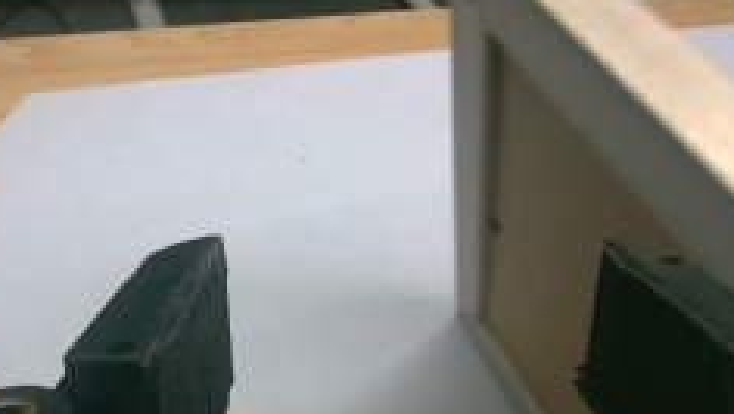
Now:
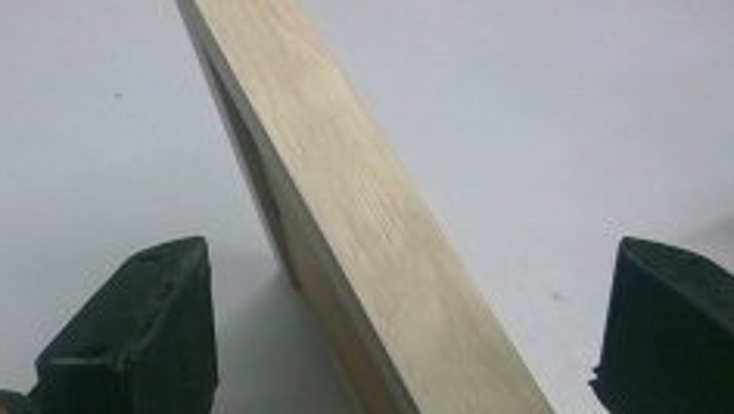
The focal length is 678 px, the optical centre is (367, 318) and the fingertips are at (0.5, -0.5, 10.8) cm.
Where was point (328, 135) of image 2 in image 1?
[667, 67]
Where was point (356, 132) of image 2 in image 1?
[692, 66]
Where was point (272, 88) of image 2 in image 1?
[605, 36]
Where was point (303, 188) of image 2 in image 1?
[658, 105]
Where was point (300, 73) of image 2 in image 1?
[629, 25]
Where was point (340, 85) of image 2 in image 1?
[668, 34]
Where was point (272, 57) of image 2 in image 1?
[600, 15]
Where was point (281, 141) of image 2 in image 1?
[626, 71]
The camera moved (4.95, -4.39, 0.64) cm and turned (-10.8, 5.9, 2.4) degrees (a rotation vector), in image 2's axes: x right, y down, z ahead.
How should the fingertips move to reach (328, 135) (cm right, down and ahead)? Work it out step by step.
In image 1: (667, 67)
Lens distortion: small
Corrected for the turn = (667, 67) rotated by (10.8, -5.9, -2.4) degrees = (597, -89)
Parallax in x = 597 - 328 = 269 px
Pixels from centre = 597 - 367 = 230 px
Depth = (focal length * move right - pixels from centre * move ahead) / parallax = (678 * 4.95 - 230 * 0.64) / 269 = (3356.1 - 147.2) / 269 = 3208.9 / 269 = 11.9 cm
Right of the camera = (x - centre x) * depth / focal length = (328 - 367) * 11.9 / 678 = -0.7 cm
Down from the camera = (y - centre y) * depth / focal length = (135 - 318) * 11.9 / 678 = -3.2 cm
From the fingertips = (right, down, depth) - fingertips = (-0.7, -3.2, 11.9) - (0.5, -0.5, 10.8) = (-1.2, -2.7, 1.1) cm
Between the fingers? no
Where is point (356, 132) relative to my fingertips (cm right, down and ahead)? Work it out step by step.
In image 1: (692, 66)
Lens distortion: small
Corrected for the turn = (692, 66) rotated by (10.8, -5.9, -2.4) degrees = (622, -90)
Parallax in x = 622 - 356 = 266 px
Pixels from centre = 622 - 367 = 255 px
Depth = (focal length * move right - pixels from centre * move ahead) / parallax = (678 * 4.95 - 255 * 0.64) / 266 = (3356.1 - 163.2) / 266 = 3192.9 / 266 = 12.0 cm
Right of the camera = (x - centre x) * depth / focal length = (356 - 367) * 12.0 / 678 = -0.2 cm
Down from the camera = (y - centre y) * depth / focal length = (132 - 318) * 12.0 / 678 = -3.3 cm
From the fingertips = (right, down, depth) - fingertips = (-0.2, -3.3, 12.0) - (0.5, -0.5, 10.8) = (-0.7, -2.8, 1.2) cm
Between the fingers? no
